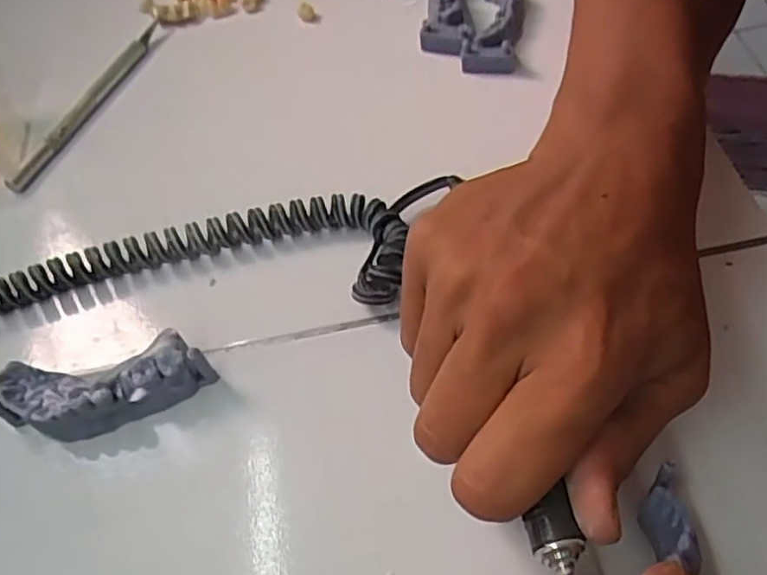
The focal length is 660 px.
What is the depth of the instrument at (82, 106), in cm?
35.4
